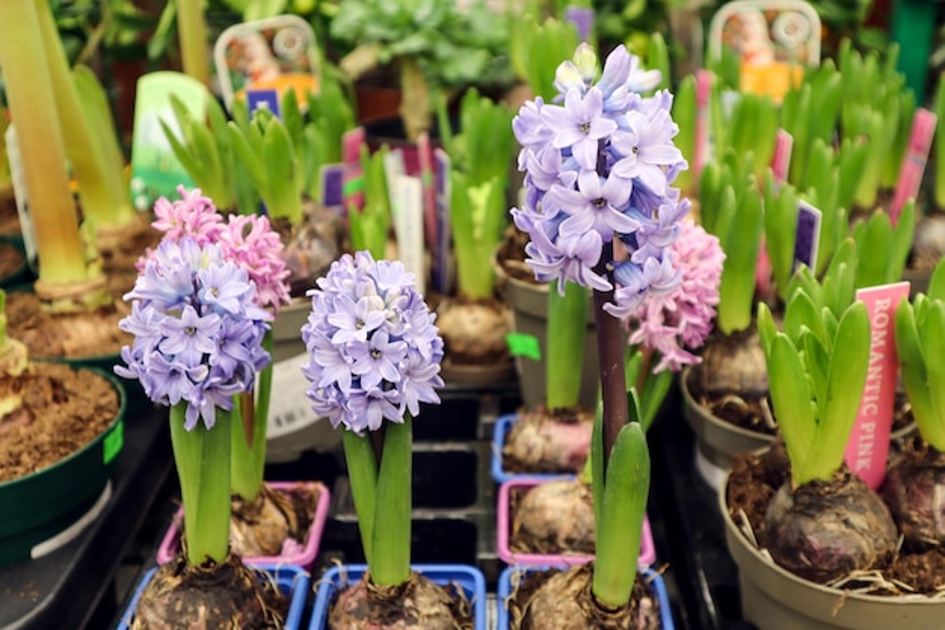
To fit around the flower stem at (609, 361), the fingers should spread 0.9cm.
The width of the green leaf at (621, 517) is 1.9cm.
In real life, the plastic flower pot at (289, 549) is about 8.9cm long.
